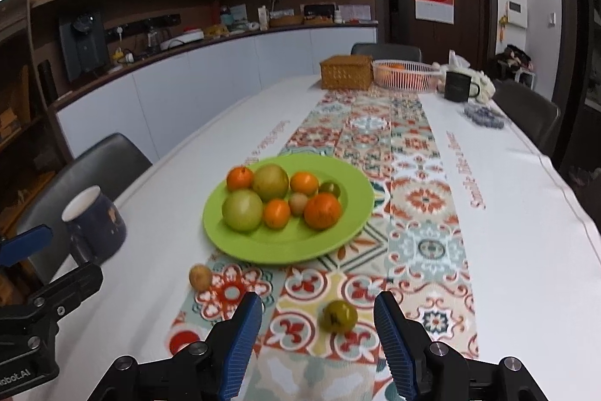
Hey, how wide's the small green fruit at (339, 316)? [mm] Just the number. 29
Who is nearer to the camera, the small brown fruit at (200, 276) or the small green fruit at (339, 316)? small green fruit
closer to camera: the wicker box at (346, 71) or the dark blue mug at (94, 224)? dark blue mug
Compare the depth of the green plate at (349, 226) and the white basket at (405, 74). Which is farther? white basket
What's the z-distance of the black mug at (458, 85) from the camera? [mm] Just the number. 661
